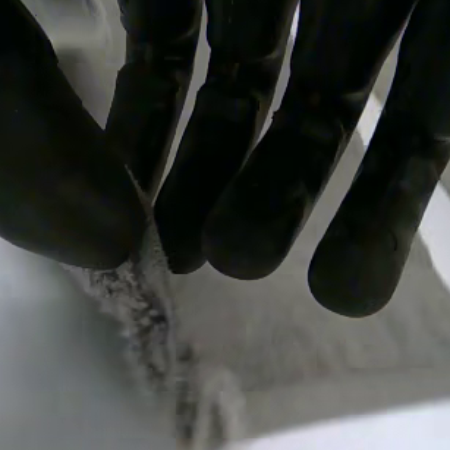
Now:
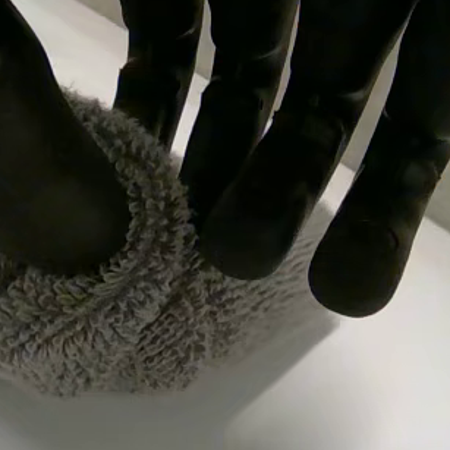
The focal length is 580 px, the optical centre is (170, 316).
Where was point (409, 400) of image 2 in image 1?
[384, 420]
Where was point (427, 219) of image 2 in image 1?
out of view
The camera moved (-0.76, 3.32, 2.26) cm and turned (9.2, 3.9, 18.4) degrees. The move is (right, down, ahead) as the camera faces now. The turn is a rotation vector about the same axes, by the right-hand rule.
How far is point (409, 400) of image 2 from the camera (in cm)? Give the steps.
In image 1: (384, 420)
Lens distortion: small
With the camera's turn undone = (384, 420) rotated by (-9.2, -3.9, -18.4) degrees = (384, 446)
Shift in y = 446 - 400 = 46 px
Pixels from centre = 446 - 316 = 130 px
Depth = (focal length * move down - pixels from centre * move ahead) / shift = (580 * 3.32 - 130 * 2.26) / 46 = (1925.6 - 293.8) / 46 = 1631.8 / 46 = 35.5 cm
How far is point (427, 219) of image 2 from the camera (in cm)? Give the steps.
In image 1: out of view, so can't triangulate
Depth by eye ≈ 59.3 cm
